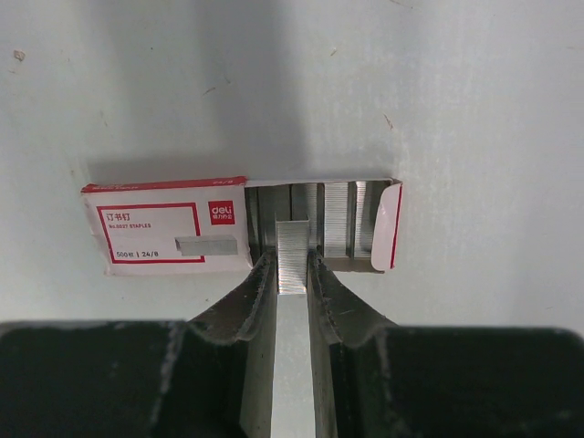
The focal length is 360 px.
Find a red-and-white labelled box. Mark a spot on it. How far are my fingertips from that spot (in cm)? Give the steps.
Where the fingertips would meet: pixel (293, 261), depth ≈ 14.9 cm
Red-and-white labelled box: pixel (149, 227), depth ≈ 14.3 cm
Forward = object depth - fingertip depth = 14.3 - 14.9 = -0.6 cm
Right of the fingertips ≈ -5.8 cm
Down from the fingertips ≈ -1.4 cm
Distance = √(forward² + right² + down²) = √((-0.6)² + (-5.8)² + (-1.4)²) = 6.0 cm
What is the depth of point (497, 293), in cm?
15.8
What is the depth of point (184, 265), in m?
0.149
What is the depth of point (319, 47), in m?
0.126
